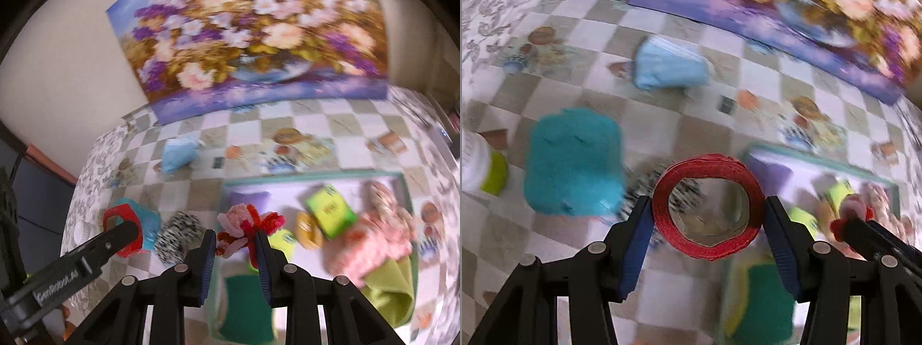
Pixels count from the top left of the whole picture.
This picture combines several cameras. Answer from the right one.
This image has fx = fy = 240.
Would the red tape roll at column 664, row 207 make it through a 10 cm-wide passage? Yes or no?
yes
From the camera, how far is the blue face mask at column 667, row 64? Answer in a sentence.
The range from the camera to the blue face mask at column 667, row 64 is 29.0 cm.
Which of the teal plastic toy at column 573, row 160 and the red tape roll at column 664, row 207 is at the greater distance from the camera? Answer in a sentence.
When the teal plastic toy at column 573, row 160 and the red tape roll at column 664, row 207 are compared by camera distance, the farther is the teal plastic toy.
